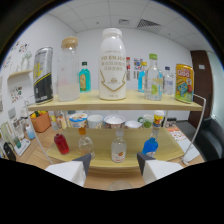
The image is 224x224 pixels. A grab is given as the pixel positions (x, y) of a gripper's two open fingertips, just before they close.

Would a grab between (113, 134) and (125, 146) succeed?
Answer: Yes

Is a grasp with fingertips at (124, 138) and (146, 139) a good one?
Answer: No

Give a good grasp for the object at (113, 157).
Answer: [[111, 135], [126, 145]]

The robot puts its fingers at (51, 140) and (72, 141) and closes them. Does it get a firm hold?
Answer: Yes

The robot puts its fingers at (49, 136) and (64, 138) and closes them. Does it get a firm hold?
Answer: No

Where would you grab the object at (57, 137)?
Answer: [[50, 146], [70, 136]]

